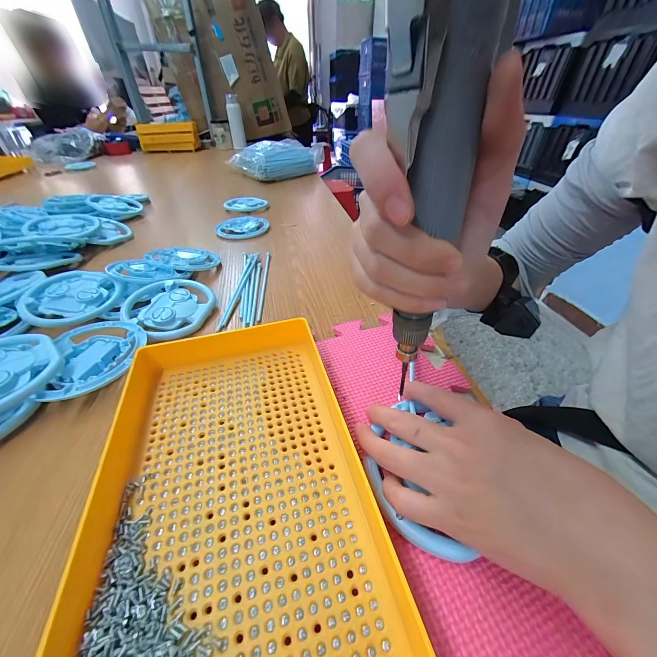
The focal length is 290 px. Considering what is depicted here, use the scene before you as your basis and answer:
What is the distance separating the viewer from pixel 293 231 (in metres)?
0.599

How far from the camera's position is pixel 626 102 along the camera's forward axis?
0.646ft

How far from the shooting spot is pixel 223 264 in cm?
47.9

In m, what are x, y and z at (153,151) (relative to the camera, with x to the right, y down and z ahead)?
(-0.838, -0.849, 1.401)

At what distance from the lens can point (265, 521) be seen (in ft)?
0.556

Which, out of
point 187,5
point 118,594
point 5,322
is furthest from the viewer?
point 187,5

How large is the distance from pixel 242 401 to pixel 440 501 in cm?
15.7

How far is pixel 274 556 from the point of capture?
0.157 m

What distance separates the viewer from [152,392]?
0.255 meters

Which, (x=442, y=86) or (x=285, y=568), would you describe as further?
(x=285, y=568)

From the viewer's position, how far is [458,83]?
0.349 feet

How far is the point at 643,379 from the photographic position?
0.197 m

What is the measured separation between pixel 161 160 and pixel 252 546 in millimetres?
1708

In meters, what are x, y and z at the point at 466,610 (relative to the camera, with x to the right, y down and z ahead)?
(0.070, 0.143, 0.148)

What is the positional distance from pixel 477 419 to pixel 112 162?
1.678m

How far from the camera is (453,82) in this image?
105 millimetres

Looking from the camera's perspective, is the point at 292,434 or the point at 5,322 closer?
the point at 292,434

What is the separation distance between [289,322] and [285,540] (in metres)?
0.168

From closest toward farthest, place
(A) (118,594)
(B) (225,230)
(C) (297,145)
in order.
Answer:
(A) (118,594), (B) (225,230), (C) (297,145)

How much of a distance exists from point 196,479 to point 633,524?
0.221 meters

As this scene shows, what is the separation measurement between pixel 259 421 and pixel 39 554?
14.8 centimetres

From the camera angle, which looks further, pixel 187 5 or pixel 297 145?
pixel 187 5

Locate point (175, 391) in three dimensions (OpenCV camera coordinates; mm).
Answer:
(-130, 54, 248)
